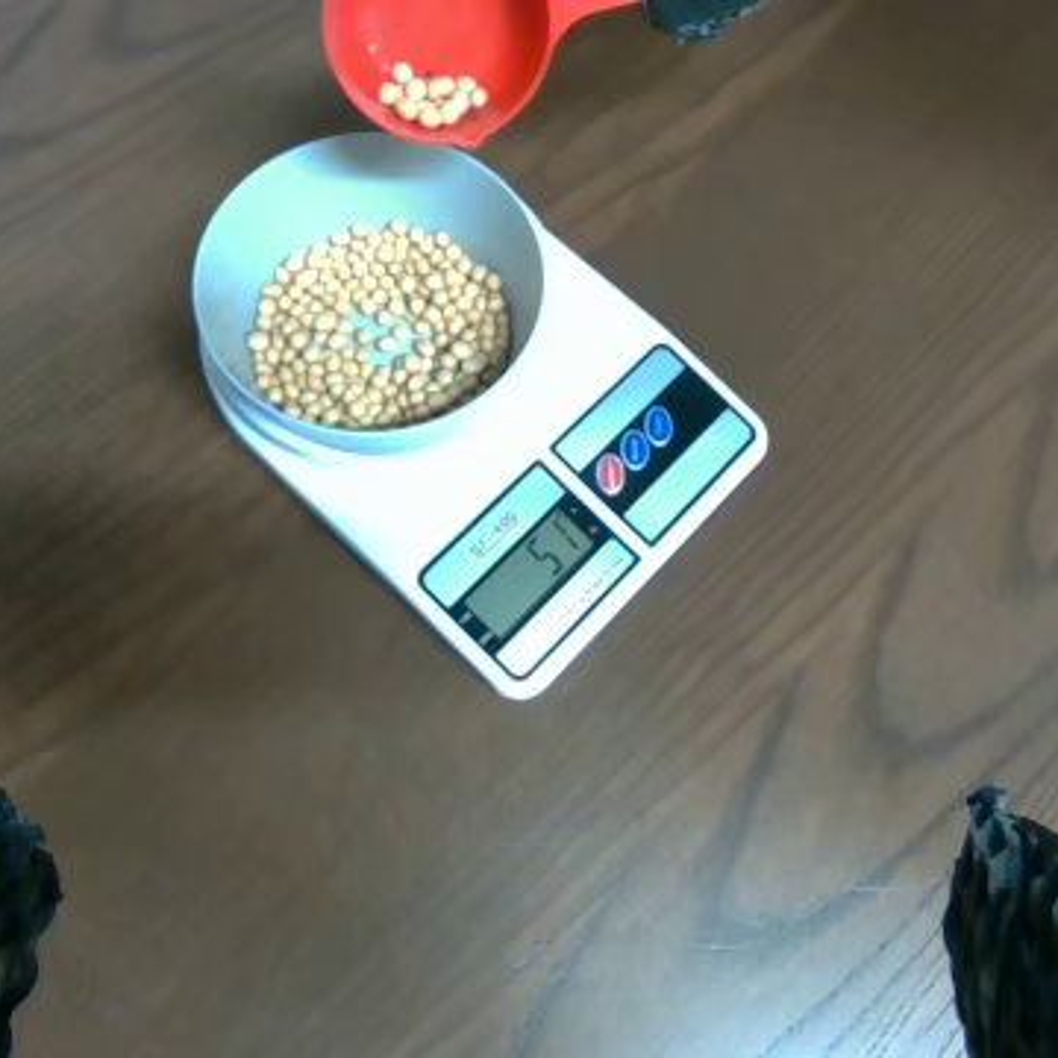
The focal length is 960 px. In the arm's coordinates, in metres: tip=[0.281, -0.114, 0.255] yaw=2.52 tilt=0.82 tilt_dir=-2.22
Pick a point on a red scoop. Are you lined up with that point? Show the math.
Red scoop: pixel (509, 57)
Going straight down, the gripper lands at: (484, 884)
Gap right in the image ≈ 0.004 m
Gap up in the image ≈ 0.222 m
Image right, in the arm's axes = (cos(yaw), sin(yaw)) = (cos(2.52), sin(2.52)) = (-0.813, 0.582)
Image up, in the arm's axes = (-sin(yaw), cos(yaw)) = (-0.582, -0.813)
Move = gap right × image right + gap up × image up = 0.004 × (-0.813, 0.582) + 0.222 × (-0.582, -0.813) = (-0.132, -0.178) m
New position = tip + move = (0.281, -0.114) + (-0.132, -0.178) = (0.149, -0.292) m
Length of the move = √((-0.132)² + (-0.178)²) = 0.222 m
Lined up (within 0.02 m)? 0.222 ≥ 0.02, so no
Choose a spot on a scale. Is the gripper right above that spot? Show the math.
Scale: pixel (521, 504)
Going straight down, the gripper lands at: (484, 884)
Gap right in the image ≈ 0.012 m
Gap up in the image ≈ 0.136 m
Image right, in the arm's axes = (cos(yaw), sin(yaw)) = (cos(2.52), sin(2.52)) = (-0.813, 0.582)
Image up, in the arm's axes = (-sin(yaw), cos(yaw)) = (-0.582, -0.813)
Move = gap right × image right + gap up × image up = 0.012 × (-0.813, 0.582) + 0.136 × (-0.582, -0.813) = (-0.089, -0.104) m
New position = tip + move = (0.281, -0.114) + (-0.089, -0.104) = (0.192, -0.218) m
Length of the move = √((-0.089)² + (-0.104)²) = 0.137 m
Lined up (within 0.02 m)? 0.137 ≥ 0.02, so no
